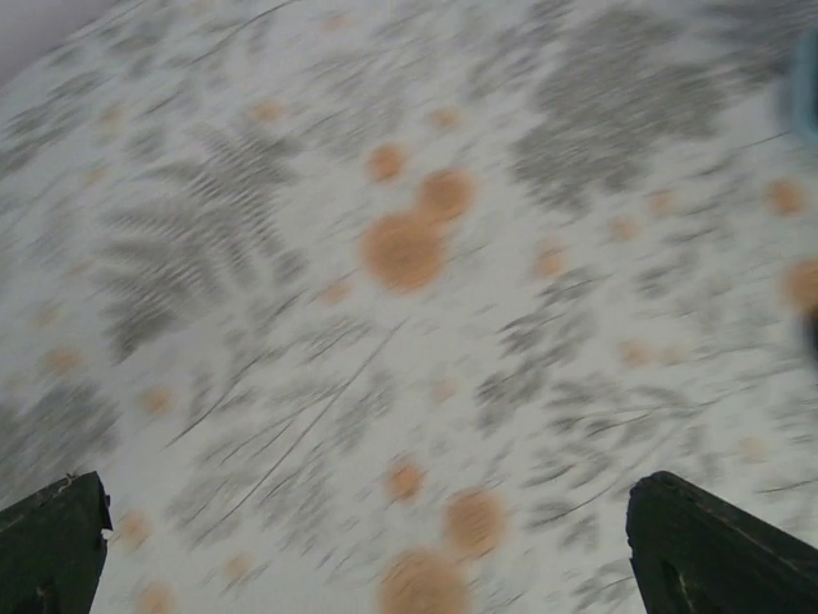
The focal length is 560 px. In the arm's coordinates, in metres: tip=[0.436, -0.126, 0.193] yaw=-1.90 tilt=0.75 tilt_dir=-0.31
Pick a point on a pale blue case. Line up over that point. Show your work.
Pale blue case: pixel (809, 124)
Spot straight below the gripper: (375, 492)
Gap right in the picture ~ 0.254 m
Gap up in the picture ~ 0.200 m
Picture right, in the arm's axes = (cos(yaw), sin(yaw)) = (cos(-1.90), sin(-1.90)) = (-0.323, -0.946)
Picture up, in the arm's axes = (-sin(yaw), cos(yaw)) = (0.946, -0.323)
Move = gap right * picture right + gap up * picture up = 0.254 * (-0.323, -0.946) + 0.200 * (0.946, -0.323) = (0.107, -0.305) m
Goal = tip + move = (0.436, -0.126) + (0.107, -0.305) = (0.543, -0.431) m
Distance to move = sqrt(0.107**2 + (-0.305)**2) = 0.323 m
Lined up already (within 0.02 m)? 0.323 >= 0.02, so no
